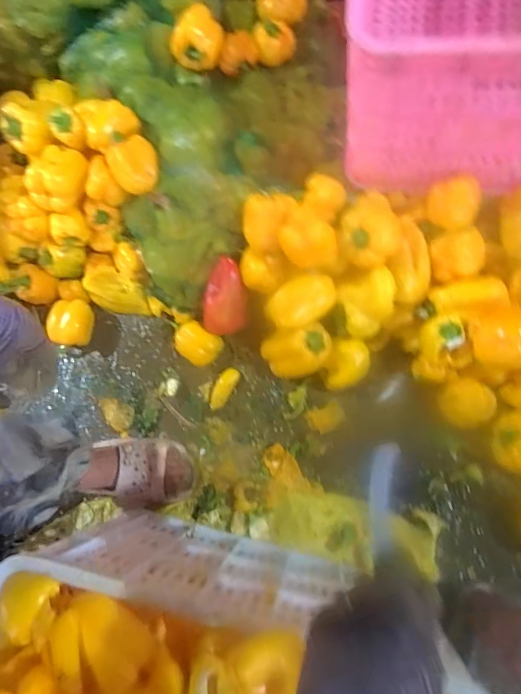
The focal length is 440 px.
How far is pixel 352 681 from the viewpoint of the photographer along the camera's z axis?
0.778 feet

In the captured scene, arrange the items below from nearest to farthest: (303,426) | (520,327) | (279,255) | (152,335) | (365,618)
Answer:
(365,618), (520,327), (279,255), (303,426), (152,335)

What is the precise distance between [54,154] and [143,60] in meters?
0.23

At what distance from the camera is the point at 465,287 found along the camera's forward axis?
2.083ft

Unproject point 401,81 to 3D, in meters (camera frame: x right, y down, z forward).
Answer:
(0.154, -0.291, 0.478)

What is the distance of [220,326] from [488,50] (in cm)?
50.2

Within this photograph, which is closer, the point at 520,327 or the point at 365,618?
the point at 365,618

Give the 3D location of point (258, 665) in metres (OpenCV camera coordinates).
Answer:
(-0.001, 0.274, 0.376)

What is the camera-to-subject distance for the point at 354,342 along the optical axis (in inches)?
27.62

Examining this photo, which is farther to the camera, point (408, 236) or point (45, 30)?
point (45, 30)

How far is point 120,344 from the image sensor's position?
0.82 metres

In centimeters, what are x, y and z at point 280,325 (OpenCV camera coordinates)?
(3.1, -3.4, 67.6)

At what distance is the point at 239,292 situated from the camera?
733mm

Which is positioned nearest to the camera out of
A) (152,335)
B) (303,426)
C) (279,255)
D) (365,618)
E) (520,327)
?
(365,618)

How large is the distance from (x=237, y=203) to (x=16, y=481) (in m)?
0.49

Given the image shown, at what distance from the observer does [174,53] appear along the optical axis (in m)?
0.73

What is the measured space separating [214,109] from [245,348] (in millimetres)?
399

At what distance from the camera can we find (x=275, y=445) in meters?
0.73

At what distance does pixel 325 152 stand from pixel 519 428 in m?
0.52

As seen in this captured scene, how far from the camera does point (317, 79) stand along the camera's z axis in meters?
0.75

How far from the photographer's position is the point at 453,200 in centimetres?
62.6

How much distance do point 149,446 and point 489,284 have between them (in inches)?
23.06

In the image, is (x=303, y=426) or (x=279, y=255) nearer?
(x=279, y=255)
